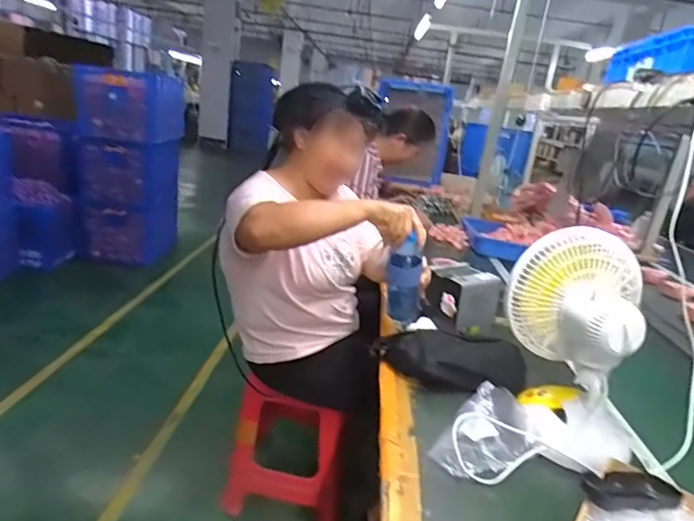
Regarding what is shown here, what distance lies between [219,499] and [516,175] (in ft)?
6.185

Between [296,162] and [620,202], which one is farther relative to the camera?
[620,202]

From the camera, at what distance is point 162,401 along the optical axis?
1.890m

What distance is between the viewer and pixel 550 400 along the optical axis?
2.521 feet

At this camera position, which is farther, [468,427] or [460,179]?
[460,179]

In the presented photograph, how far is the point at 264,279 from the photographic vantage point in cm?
110.3

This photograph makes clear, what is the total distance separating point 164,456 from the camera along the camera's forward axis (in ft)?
4.747

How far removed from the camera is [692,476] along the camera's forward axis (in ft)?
3.237

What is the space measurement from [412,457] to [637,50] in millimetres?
1212

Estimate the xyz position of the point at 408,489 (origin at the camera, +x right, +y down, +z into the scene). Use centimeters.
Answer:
(8.1, 30.2, 63.9)

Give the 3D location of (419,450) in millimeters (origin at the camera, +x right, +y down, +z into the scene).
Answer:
(106, 278, 709)

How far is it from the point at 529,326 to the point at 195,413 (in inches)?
49.66

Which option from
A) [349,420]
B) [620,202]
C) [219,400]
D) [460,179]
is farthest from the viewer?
[460,179]

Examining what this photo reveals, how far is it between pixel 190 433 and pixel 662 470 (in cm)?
124.9

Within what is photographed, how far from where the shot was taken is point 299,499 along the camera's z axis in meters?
1.318

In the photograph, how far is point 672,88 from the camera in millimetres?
872

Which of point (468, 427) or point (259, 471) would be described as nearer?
point (468, 427)

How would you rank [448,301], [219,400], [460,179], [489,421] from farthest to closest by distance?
[460,179]
[219,400]
[448,301]
[489,421]

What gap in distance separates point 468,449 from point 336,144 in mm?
706

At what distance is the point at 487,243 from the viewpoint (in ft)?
5.587

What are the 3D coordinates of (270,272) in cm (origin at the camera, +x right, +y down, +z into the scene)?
(-17.3, 2.6, 109.2)

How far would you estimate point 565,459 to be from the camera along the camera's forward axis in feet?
2.256

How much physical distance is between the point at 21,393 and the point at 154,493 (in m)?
0.722
